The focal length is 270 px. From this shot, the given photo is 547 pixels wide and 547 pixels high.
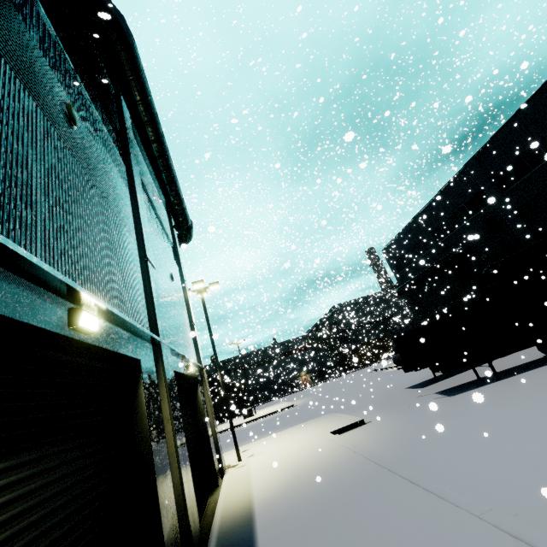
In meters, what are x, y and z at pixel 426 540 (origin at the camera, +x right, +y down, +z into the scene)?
(2.51, 4.40, 4.50)

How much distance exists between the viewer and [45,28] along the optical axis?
5258 millimetres

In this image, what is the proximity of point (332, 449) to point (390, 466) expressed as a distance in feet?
12.8

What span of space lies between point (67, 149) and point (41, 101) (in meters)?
0.75

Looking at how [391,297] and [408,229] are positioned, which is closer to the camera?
[408,229]

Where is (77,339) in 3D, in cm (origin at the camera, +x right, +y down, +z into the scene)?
(-261, 88, 364)

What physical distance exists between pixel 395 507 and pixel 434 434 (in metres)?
5.11

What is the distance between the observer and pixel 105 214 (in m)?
5.97

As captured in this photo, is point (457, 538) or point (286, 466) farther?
point (286, 466)

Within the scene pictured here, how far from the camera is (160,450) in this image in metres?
5.66

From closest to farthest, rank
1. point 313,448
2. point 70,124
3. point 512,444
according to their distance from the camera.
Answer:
point 70,124 < point 512,444 < point 313,448

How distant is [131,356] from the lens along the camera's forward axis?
212 inches

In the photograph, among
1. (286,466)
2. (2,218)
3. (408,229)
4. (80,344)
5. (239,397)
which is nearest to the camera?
(2,218)

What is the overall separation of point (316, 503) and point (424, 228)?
29908 millimetres

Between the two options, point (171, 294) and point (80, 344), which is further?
point (171, 294)

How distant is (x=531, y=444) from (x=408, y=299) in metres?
30.8

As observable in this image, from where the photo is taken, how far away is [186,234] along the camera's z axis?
17781 millimetres

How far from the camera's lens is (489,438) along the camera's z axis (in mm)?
7949

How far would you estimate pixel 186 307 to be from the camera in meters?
15.5

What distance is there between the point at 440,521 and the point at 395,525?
2.67ft

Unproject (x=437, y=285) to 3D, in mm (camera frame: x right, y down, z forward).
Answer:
(18327, 1292, 30625)

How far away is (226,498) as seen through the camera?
946 centimetres

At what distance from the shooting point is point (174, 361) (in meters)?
9.09
